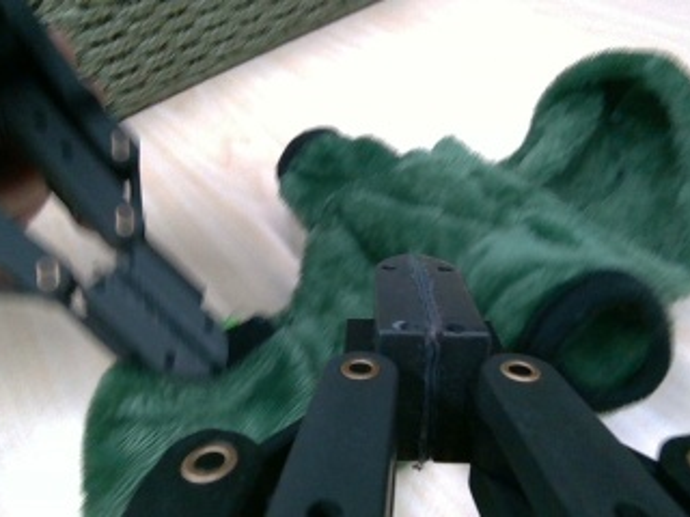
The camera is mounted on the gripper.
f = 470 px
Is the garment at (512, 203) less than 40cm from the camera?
Yes.
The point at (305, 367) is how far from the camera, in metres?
0.152
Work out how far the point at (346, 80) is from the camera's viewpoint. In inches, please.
12.6
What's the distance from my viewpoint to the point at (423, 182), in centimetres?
18.9
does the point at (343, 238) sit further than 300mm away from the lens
No.
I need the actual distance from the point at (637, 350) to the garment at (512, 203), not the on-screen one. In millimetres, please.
68
